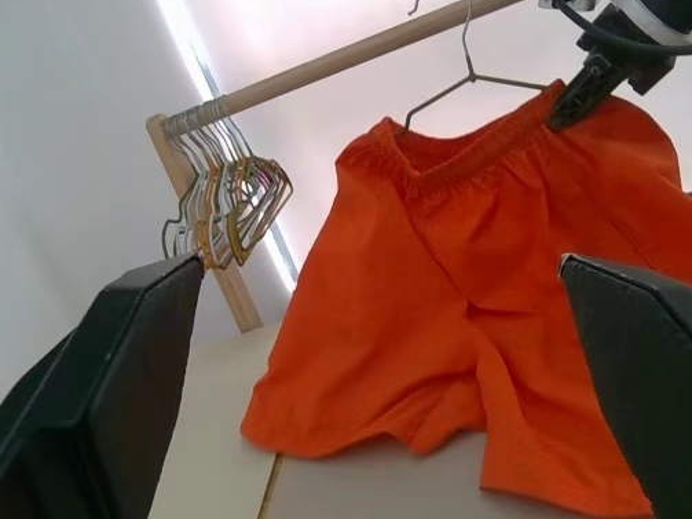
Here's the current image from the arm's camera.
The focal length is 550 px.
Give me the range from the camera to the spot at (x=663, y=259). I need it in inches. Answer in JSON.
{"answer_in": 16.2}
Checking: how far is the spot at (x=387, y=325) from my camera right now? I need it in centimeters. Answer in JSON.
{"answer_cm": 46.3}
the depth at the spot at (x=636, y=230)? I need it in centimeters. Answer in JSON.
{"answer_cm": 41.9}
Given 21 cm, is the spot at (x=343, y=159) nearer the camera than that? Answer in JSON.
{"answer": false}
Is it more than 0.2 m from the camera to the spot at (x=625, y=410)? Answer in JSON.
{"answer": false}
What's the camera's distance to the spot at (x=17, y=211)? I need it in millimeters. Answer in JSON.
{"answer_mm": 791}
